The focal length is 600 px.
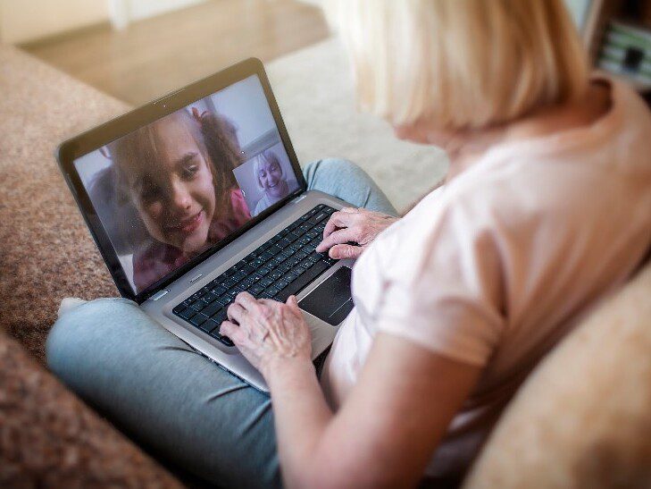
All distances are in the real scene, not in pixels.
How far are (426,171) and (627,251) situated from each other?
1459mm

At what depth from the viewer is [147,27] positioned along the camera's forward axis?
3.19 m

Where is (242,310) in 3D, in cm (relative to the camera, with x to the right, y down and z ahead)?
(-13, 10, 92)

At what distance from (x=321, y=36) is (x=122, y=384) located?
256 cm

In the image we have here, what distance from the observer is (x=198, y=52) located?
289cm

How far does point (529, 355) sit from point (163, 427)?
0.47 m

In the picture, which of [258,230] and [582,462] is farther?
[258,230]

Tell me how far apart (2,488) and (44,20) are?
2990mm

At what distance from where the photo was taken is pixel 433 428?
1.84ft

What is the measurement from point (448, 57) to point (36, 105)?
177 centimetres

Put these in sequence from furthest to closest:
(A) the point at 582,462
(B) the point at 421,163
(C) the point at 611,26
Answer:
(C) the point at 611,26, (B) the point at 421,163, (A) the point at 582,462

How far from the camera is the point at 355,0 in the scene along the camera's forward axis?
1.98 feet

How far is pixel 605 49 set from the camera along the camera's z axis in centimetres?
258

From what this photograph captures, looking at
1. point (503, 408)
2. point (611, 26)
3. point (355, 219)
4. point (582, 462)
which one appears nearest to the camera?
point (582, 462)

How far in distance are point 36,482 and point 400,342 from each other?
33 centimetres

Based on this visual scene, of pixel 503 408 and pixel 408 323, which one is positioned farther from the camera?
pixel 503 408

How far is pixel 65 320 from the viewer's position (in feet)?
2.90

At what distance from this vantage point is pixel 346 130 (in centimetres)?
224

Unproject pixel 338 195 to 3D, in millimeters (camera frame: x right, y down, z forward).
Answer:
(26, -102, 1238)

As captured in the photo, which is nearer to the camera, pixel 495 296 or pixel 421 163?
pixel 495 296

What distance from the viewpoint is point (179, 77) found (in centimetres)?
264

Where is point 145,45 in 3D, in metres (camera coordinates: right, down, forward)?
(-0.90, -0.99, 2.98)

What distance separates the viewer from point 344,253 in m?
1.05
